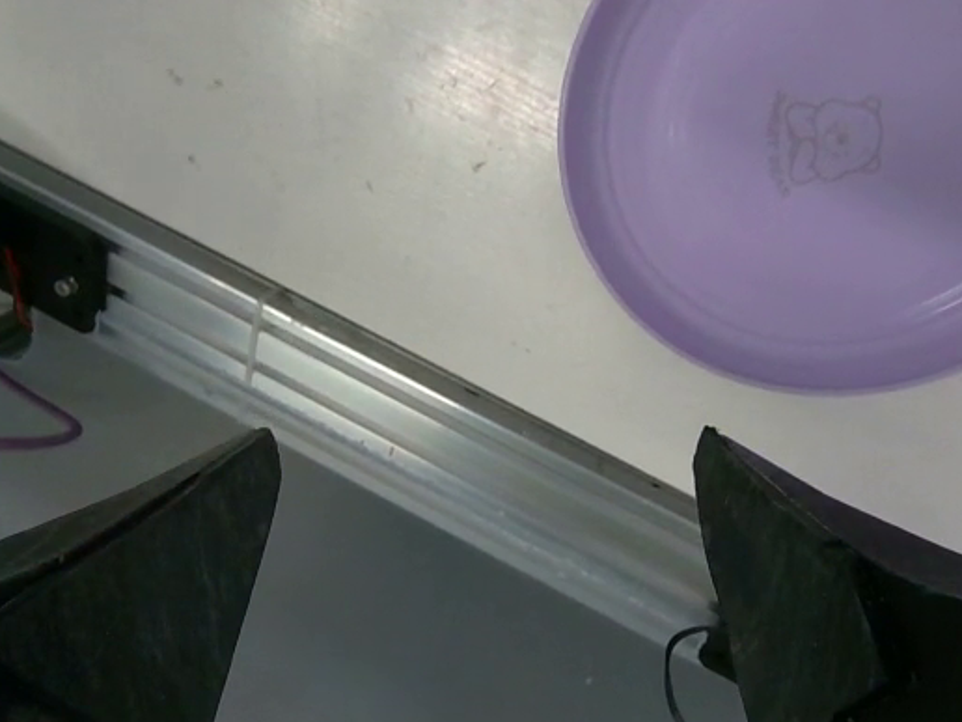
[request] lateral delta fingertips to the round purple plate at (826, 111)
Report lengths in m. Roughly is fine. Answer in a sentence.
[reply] With respect to the gripper tips, the lateral displacement of the round purple plate at (826, 111) is 0.12 metres right.
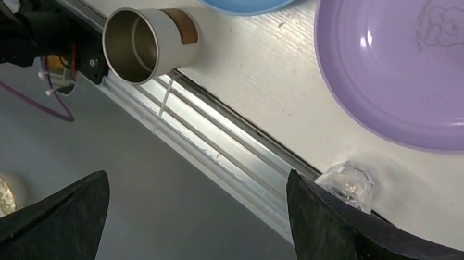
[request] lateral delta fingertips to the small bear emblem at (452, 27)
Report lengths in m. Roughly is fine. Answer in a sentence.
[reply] With respect to the gripper tips, the lateral displacement of the small bear emblem at (452, 27) is 0.20 metres right.
